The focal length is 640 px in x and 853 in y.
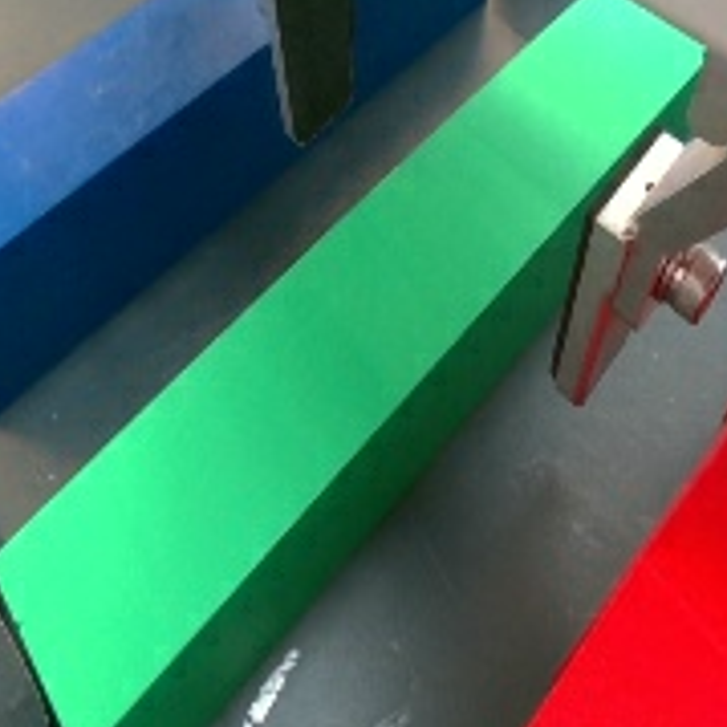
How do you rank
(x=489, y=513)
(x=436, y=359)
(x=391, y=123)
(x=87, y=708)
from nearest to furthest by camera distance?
(x=87, y=708) → (x=436, y=359) → (x=489, y=513) → (x=391, y=123)

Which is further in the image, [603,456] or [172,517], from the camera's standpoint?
[603,456]

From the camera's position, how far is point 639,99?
0.533 ft

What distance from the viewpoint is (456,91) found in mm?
220

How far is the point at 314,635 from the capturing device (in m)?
0.152

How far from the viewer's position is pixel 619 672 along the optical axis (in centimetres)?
8.1

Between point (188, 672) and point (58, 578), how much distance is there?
28mm

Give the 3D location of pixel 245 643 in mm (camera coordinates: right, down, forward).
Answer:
(-25, 45, 137)

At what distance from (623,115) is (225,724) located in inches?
5.85

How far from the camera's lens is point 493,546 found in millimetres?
157

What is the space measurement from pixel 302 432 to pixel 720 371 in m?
0.119

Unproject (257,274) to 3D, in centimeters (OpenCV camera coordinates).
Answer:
(-3.2, -2.0, 19.5)

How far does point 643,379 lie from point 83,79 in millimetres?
167

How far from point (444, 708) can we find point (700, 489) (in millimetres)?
90

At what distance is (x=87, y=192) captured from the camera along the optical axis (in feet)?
0.542

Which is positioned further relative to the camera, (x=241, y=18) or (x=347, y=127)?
(x=347, y=127)

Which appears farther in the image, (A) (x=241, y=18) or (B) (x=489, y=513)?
(A) (x=241, y=18)

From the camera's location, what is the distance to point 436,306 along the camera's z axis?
0.465ft

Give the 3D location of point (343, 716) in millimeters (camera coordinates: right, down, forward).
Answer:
(-4, 60, 144)

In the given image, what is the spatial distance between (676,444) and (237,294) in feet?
0.420

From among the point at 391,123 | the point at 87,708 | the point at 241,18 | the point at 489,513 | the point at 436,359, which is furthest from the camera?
the point at 391,123

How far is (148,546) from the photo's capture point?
12.5 cm

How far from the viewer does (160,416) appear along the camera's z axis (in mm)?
136
